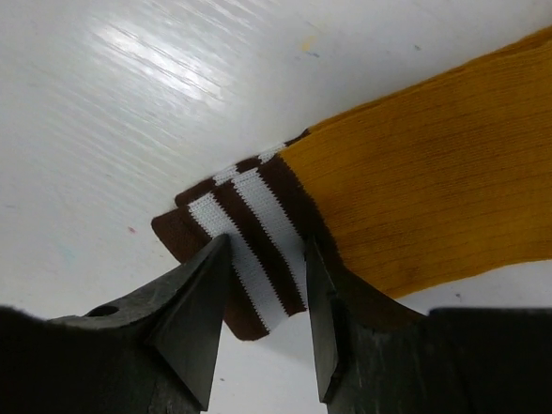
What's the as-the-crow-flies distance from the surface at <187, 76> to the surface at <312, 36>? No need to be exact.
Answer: Approx. 4 cm
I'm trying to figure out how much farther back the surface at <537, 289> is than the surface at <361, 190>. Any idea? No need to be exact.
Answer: Approx. 2 cm
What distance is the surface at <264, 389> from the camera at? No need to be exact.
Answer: Approx. 20 cm
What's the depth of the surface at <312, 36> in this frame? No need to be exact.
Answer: Approx. 12 cm
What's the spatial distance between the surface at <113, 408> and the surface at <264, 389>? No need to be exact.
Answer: Approx. 16 cm
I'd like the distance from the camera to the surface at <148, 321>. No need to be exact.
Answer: Approx. 7 cm
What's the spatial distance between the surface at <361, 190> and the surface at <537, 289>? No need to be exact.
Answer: Approx. 9 cm
